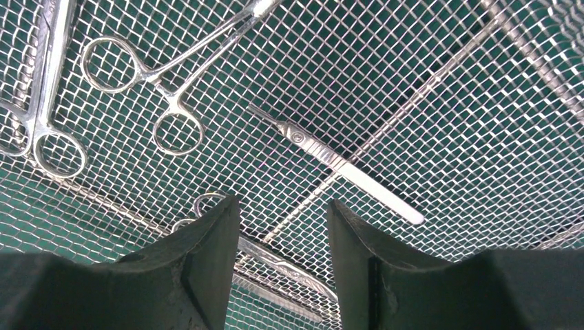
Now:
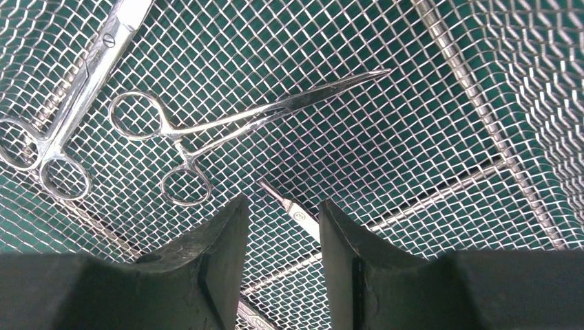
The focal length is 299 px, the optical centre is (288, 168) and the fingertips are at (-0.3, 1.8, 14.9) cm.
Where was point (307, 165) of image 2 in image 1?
[292, 77]
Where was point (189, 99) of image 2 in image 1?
[157, 33]
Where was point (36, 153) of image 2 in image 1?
[26, 136]
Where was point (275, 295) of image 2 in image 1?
[296, 235]
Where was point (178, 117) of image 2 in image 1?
[151, 57]
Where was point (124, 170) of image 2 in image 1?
[115, 132]
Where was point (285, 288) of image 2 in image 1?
[304, 224]
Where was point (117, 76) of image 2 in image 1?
[80, 27]
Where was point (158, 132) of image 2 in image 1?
[136, 78]
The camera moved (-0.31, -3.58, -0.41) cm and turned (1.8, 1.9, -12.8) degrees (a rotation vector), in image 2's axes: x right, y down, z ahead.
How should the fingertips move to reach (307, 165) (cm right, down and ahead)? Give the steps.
Same point in image 1: (292, 77)
Lens distortion: small
With the camera's turn undone = (292, 77) rotated by (-1.8, -1.9, 12.8) degrees = (301, 89)
Parallax in y = 89 − 165 = -76 px
Pixels from centre = 89 − 168 = -79 px
Depth = (focal length × move down − pixels from centre × move ahead) ÷ parallax = (299 × (-3.58) − (-79) × (-0.41)) ÷ (-76) = (-1070.42 − 32.39) ÷ (-76) = -1102.81 ÷ (-76) = 14.5 cm
Right of the camera = (x − centre x) × depth ÷ focal length = (307 − 288) × 14.5 ÷ 299 = 0.9 cm
Down from the camera = (y − centre y) × depth ÷ focal length = (165 − 168) × 14.5 ÷ 299 = -0.1 cm
From the fingertips = (right, down, depth) − fingertips = (0.9, -0.1, 14.5) − (-0.3, 1.8, 14.9) = (1.2, -1.9, -0.4) cm
Is that point where the fingertips would close? maybe
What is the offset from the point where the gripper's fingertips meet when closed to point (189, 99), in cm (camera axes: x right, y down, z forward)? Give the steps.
Same point in image 1: (157, 33)
Lens distortion: small
With the camera's turn undone = (157, 33) rotated by (-1.8, -1.9, 12.8) degrees = (179, 16)
Parallax in y = 16 − 99 = -83 px
Pixels from centre = 16 − 168 = -152 px
Depth = (focal length × move down − pixels from centre × move ahead) ÷ parallax = (299 × (-3.58) − (-152) × (-0.41)) ÷ (-83) = (-1070.42 − 62.32) ÷ (-83) = -1132.74 ÷ (-83) = 13.6 cm
Right of the camera = (x − centre x) × depth ÷ focal length = (189 − 288) × 13.6 ÷ 299 = -4.5 cm
Down from the camera = (y − centre y) × depth ÷ focal length = (99 − 168) × 13.6 ÷ 299 = -3.1 cm
From the fingertips = (right, down, depth) − fingertips = (-4.5, -3.1, 13.6) − (-0.3, 1.8, 14.9) = (-4.2, -4.9, -1.3) cm
Is that point where the fingertips would close? no
